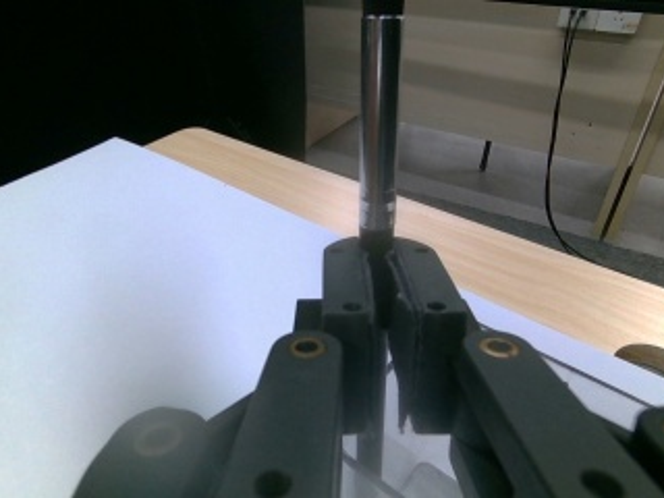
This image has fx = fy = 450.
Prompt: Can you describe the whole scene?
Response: A dark gripper with jointed fingers holds a shiny, upright rod above a light wooden table partly covered by a white surface. Something clear and see-through lies beneath the gripper. Behind the table are a pale wall with white sockets and a hanging black cable, and a large dark area fills the upper left.

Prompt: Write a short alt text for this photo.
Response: A dark robotic gripper holds a thin silver rod upright over a table with a white sheet on it.

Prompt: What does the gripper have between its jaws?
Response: A slim, shiny metallic rod

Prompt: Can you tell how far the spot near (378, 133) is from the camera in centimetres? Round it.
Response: Roughly 10 cm.

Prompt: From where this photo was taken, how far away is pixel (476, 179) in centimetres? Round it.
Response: Roughly 170 cm.

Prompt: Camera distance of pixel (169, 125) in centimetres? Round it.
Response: Roughly 115 cm.

